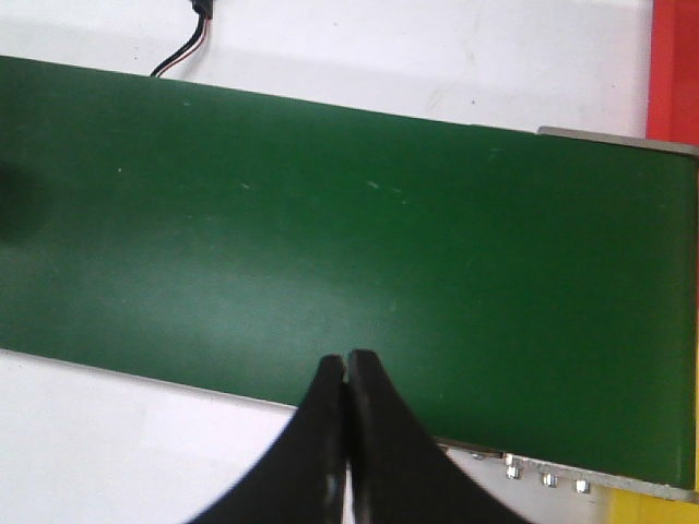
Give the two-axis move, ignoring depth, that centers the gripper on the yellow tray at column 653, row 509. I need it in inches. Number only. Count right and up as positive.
(6.0, -5.8)
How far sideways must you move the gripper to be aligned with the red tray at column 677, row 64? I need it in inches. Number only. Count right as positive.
8.2
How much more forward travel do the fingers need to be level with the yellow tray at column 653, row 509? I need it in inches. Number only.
4.5
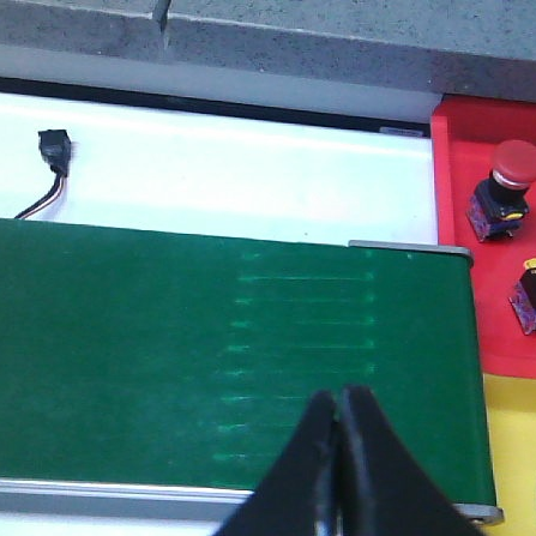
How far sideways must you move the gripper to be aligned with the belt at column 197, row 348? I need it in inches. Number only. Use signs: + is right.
-3.1
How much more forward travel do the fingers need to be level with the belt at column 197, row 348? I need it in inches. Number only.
7.3
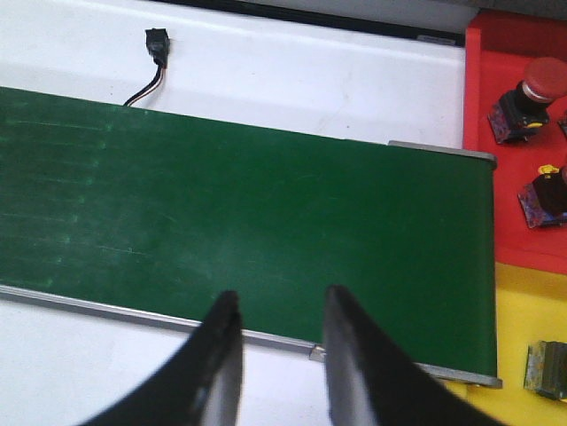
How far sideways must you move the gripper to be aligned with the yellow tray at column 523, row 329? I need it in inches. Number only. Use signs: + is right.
7.0
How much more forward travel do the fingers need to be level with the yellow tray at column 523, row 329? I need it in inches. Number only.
7.2
